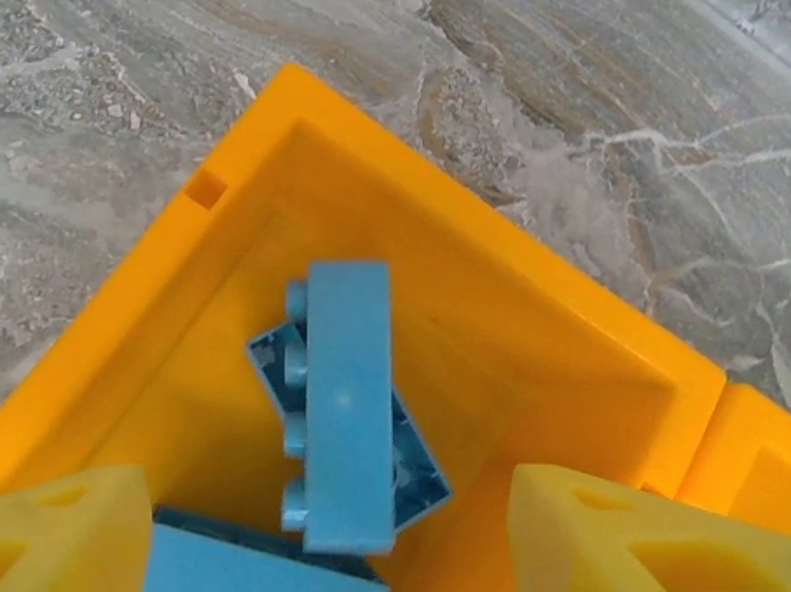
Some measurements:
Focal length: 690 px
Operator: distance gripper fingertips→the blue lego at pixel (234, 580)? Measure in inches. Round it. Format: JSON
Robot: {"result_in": 3}
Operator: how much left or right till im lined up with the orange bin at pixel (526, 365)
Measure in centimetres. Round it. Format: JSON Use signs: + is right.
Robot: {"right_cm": 5}
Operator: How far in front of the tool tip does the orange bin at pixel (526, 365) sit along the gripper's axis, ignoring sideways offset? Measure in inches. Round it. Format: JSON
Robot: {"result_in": 3}
